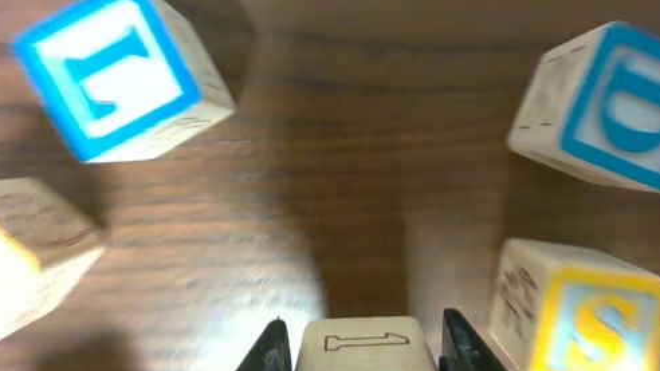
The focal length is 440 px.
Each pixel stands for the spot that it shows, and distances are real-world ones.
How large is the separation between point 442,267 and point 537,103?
5.3 cm

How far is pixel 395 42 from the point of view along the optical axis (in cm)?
12.2

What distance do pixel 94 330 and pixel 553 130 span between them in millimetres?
138

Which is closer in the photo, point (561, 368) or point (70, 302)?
point (561, 368)

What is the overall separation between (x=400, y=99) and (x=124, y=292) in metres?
0.099

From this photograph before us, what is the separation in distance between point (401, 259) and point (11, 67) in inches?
4.85

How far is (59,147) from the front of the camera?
12.8cm

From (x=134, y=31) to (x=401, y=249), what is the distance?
0.087 m

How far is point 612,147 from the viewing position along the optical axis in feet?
0.300

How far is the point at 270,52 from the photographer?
0.124 meters

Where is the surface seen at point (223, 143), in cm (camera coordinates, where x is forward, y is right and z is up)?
(12.6, -3.0, 1.2)

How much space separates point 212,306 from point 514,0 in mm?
124

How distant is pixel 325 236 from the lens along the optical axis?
0.418 feet

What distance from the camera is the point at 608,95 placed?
91 mm

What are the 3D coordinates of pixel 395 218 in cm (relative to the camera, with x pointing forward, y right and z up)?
(12.6, 1.9, -1.0)

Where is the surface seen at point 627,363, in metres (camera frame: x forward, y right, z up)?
(0.096, 0.069, -0.041)

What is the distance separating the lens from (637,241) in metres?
0.124

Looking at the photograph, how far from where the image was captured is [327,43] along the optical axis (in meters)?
0.123

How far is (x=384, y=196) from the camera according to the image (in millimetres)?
126

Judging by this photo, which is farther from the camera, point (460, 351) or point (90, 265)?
point (90, 265)

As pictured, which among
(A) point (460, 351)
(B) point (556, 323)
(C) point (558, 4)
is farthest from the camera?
(C) point (558, 4)

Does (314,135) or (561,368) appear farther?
(314,135)

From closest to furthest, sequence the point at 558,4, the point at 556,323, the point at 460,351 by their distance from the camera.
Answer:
the point at 460,351 → the point at 556,323 → the point at 558,4
